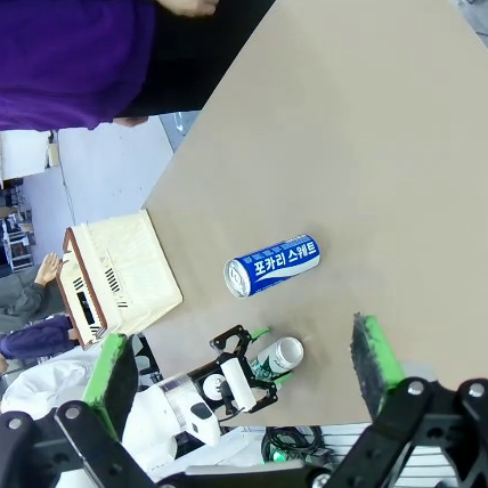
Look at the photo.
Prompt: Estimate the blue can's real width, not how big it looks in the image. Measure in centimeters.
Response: 5 cm

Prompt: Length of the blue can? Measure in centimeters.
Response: 14 cm

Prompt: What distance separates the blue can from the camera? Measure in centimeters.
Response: 50 cm

